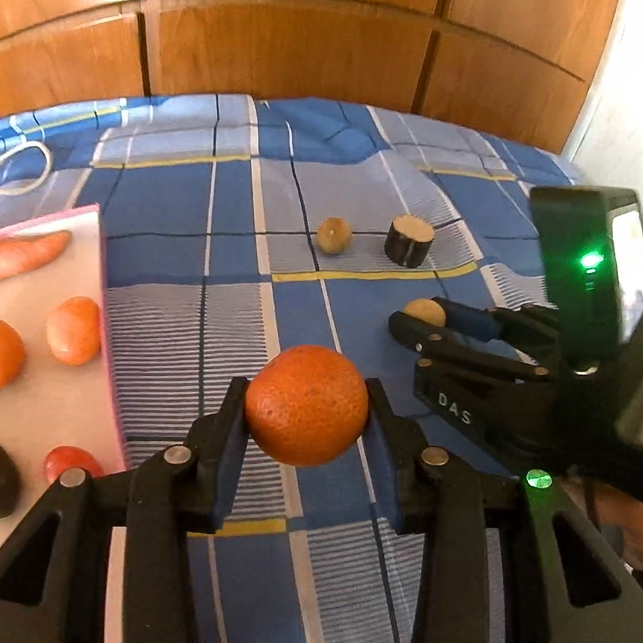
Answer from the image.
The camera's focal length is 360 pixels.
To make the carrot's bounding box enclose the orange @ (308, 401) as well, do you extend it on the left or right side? right
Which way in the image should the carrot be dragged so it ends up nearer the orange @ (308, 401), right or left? right
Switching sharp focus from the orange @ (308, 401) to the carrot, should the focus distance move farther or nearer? farther
